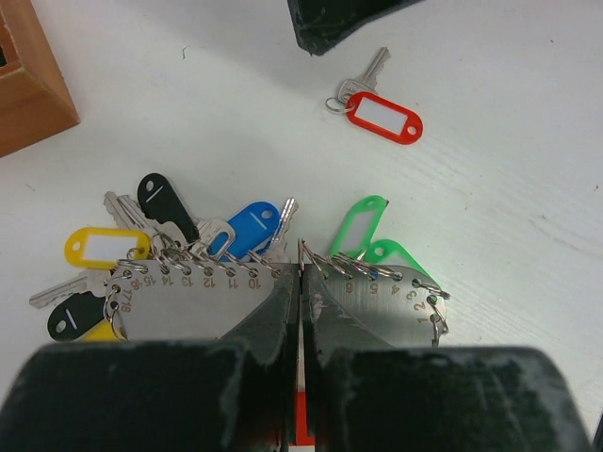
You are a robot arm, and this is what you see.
Q1. Compared with the spot now at the image centre, does the grey numbered plate @ [174, 305] slip out of the picture earlier or later when the camera turns left?
A1. later

Q2. If a crop mistakenly cut the part of the grey numbered plate @ [174, 305] out of the photo, which half was removed, left or right?
A2. left

Q3. If the picture were gradually cropped from its right side, which of the blue-tagged key @ [254, 225] or the yellow-tagged key @ [92, 247] would survive longer?
A3. the yellow-tagged key

Q4. Looking at a see-through print of this image from the printed side, is the red-tagged key @ [392, 121] to the left or right of the yellow-tagged key @ [92, 247]?
A4. right

Q5. Counting pixel columns from the left edge, does the green-tagged key @ [354, 235] sit in a higher-numbered column than the blue-tagged key @ [254, 225]?
A5. yes

